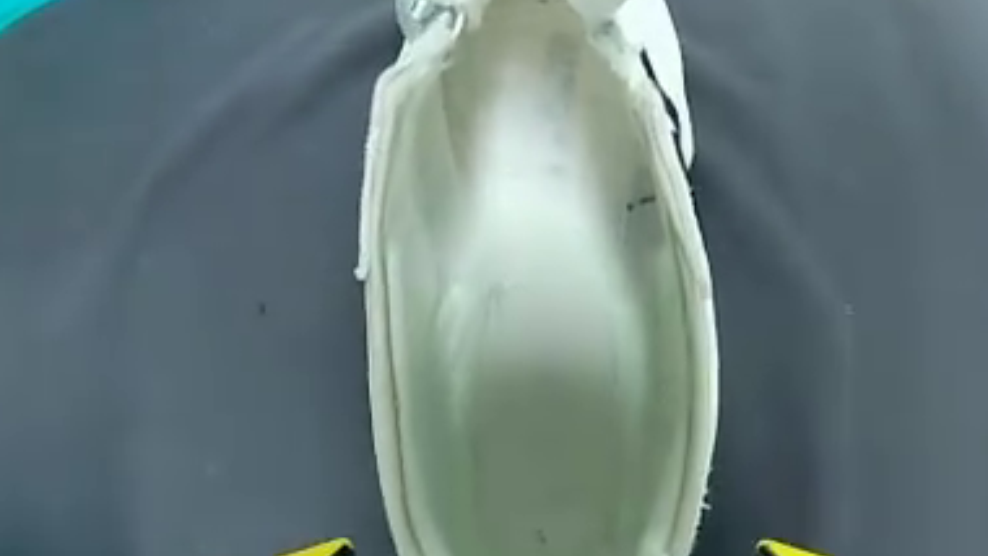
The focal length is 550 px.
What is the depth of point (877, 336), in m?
0.209
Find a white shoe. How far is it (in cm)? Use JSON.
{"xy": [544, 367], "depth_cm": 19.0}
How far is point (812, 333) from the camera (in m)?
0.207
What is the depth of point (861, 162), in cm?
22.1
